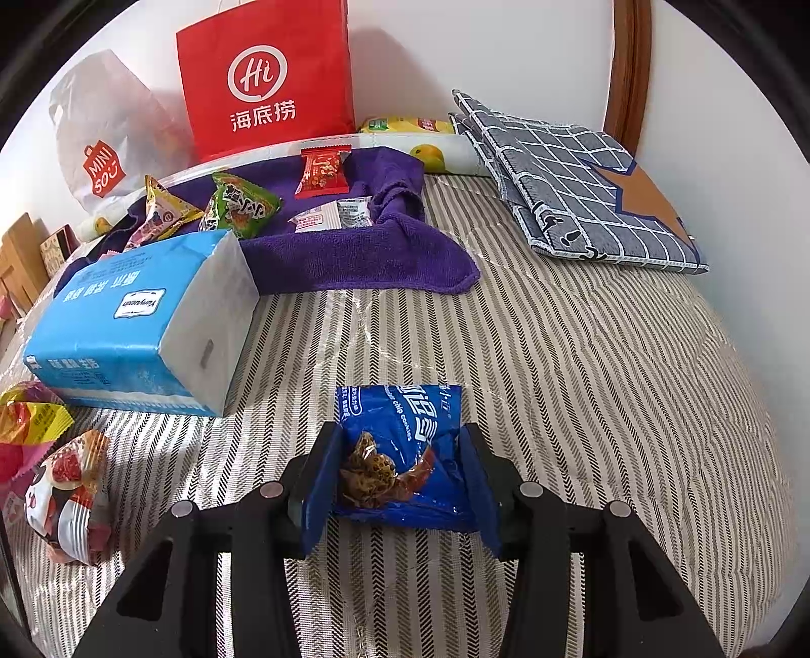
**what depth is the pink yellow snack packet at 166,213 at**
229 millimetres

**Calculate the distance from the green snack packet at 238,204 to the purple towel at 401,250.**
135 millimetres

